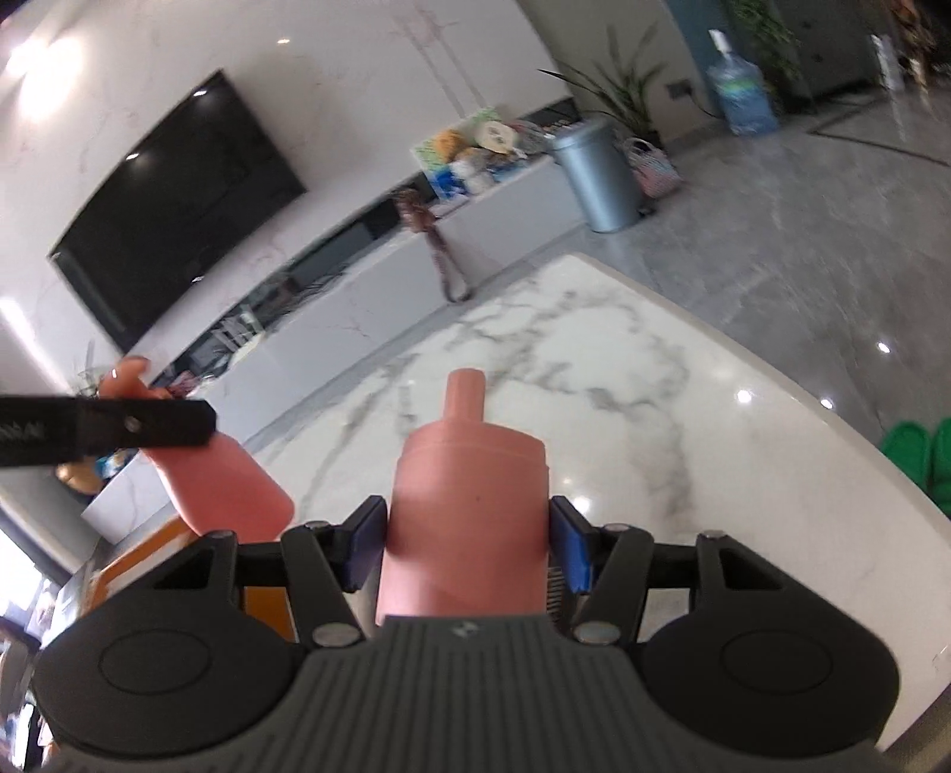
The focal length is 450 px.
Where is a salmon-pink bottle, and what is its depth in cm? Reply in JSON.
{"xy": [467, 535], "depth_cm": 11.0}
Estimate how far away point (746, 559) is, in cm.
7.5
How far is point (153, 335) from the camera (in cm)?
175.1
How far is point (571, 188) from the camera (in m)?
1.601
